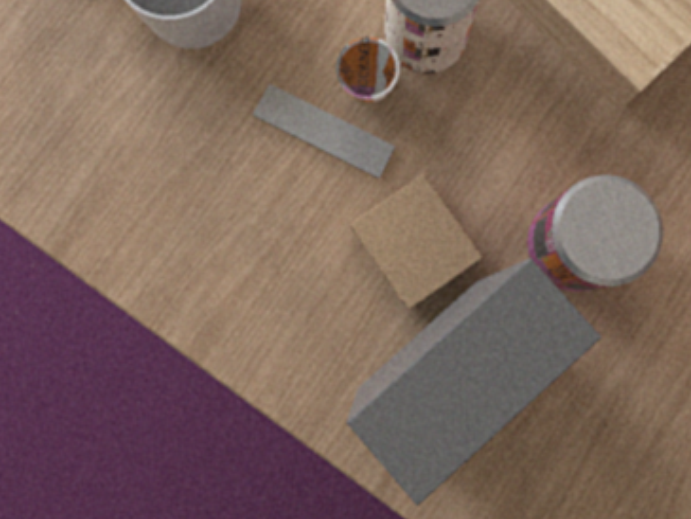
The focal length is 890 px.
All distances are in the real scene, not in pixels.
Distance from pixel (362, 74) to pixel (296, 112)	6.1 centimetres
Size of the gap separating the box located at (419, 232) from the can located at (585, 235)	3.7 centimetres
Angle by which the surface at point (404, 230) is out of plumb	90 degrees
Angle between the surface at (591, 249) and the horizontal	0 degrees
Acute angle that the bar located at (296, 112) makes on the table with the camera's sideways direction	27 degrees
